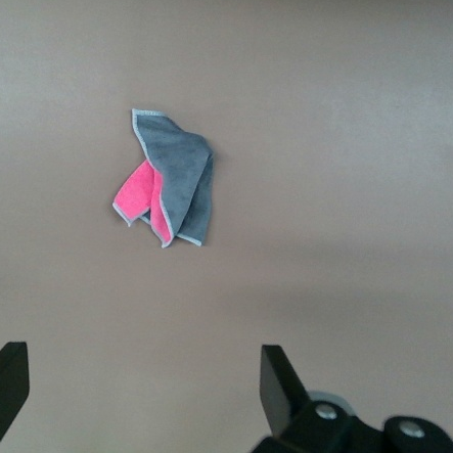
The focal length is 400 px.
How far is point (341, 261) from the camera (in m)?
0.591
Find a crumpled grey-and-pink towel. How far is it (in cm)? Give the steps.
Position in the image: (170, 177)
Edge pixels: (156, 235), (178, 127)
Size in the image = sqrt((178 - 156)^2 + (235 - 127)^2) = 110 px
Actual size: about 15.7 cm
Depth = focal length * actual size / size in the image = 400 * 15.7 / 110 = 57.1 cm
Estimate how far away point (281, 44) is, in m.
0.541
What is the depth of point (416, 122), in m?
0.559
